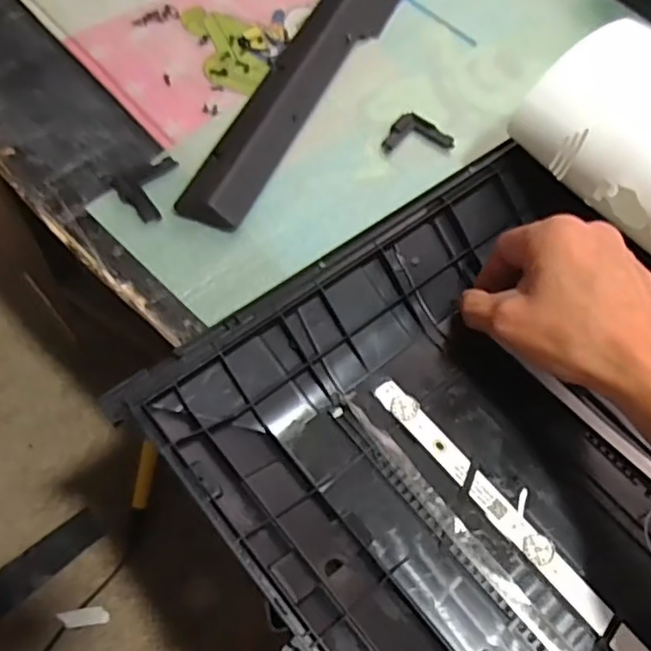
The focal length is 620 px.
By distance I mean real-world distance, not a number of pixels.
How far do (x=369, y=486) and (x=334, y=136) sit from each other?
0.26 meters

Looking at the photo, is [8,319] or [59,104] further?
[8,319]

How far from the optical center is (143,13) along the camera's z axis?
0.51m

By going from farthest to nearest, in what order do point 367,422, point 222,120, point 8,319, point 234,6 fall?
point 8,319, point 234,6, point 222,120, point 367,422

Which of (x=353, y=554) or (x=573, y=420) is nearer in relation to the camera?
(x=353, y=554)

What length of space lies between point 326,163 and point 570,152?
6.59 inches

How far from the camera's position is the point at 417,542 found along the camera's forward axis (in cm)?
33.7

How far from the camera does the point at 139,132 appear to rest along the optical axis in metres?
0.46

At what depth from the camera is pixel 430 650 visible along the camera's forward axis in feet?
0.98

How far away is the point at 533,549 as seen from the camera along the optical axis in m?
0.33

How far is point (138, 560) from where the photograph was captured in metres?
0.59

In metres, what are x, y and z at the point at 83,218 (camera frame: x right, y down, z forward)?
(-0.166, -0.073, 0.424)

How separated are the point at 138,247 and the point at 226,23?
22.6 cm

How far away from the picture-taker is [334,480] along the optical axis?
34.9cm

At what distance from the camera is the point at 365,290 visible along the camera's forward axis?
1.280ft

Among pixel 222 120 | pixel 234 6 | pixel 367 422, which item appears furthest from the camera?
pixel 234 6

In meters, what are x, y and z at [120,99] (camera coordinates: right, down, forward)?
(-0.155, -0.171, 0.469)

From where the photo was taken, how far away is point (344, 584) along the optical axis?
0.993 feet

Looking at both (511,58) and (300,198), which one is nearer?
(300,198)

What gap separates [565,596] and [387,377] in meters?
0.15

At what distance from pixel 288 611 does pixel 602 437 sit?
21.0 cm

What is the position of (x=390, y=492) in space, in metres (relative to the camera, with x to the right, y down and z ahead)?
(0.036, 0.094, 0.348)

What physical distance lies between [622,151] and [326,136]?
0.20 meters
